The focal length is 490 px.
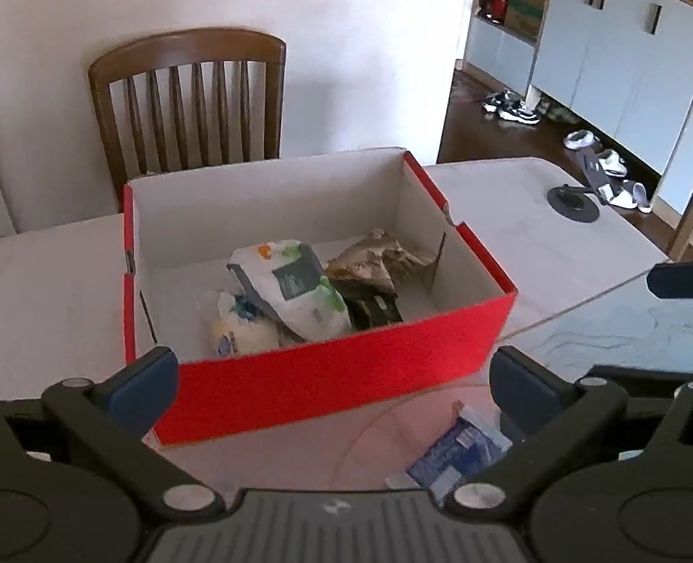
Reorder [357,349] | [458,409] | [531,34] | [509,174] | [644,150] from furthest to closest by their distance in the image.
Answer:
[531,34], [644,150], [509,174], [458,409], [357,349]

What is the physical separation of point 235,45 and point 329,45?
26.5 cm

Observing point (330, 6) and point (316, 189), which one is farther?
point (330, 6)

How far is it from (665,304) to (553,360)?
0.20 m

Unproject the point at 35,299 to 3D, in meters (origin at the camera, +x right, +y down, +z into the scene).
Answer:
(-0.316, 0.025, 0.434)

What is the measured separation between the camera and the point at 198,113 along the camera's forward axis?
3.605ft

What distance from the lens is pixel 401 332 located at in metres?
0.33

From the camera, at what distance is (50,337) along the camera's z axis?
405 mm

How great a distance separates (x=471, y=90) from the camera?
2.81 m

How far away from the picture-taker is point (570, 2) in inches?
80.52

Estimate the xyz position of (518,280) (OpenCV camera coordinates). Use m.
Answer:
(0.188, 0.002, 0.521)

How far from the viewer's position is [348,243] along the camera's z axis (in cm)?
53.4

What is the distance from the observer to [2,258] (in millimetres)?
466

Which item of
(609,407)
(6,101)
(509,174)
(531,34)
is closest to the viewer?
(609,407)

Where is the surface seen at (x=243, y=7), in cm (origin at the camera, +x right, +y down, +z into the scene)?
(-23.6, -61.9, 98.6)

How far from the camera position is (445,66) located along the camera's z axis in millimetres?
1328

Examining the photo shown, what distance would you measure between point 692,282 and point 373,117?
1268 mm

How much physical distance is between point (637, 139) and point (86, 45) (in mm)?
2267

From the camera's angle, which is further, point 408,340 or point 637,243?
point 637,243

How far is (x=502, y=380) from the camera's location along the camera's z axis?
12.7 centimetres

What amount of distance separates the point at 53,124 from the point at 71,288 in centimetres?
75.9

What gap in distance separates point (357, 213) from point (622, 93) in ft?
6.98

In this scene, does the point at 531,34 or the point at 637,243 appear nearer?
the point at 637,243
